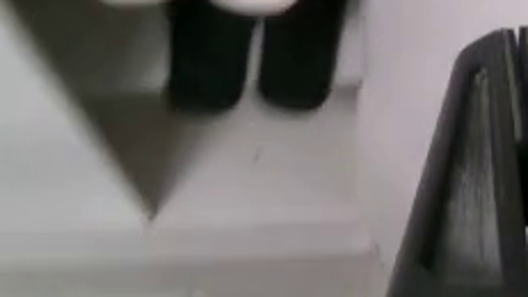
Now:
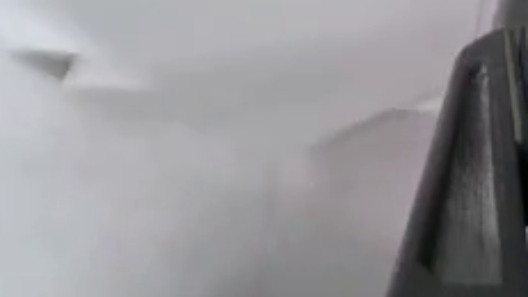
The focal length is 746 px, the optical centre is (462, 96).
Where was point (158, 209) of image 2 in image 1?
out of view
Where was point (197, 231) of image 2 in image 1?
out of view
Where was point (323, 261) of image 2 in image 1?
out of view
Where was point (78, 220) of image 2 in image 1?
out of view
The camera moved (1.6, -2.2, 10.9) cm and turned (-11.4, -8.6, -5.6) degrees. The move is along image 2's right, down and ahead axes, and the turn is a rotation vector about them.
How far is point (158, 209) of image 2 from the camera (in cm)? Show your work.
Same point in image 1: out of view, so can't triangulate
Depth by eye ~ 99.0 cm
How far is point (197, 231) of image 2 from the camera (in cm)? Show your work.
Same point in image 1: out of view, so can't triangulate
Depth by eye ~ 99.3 cm
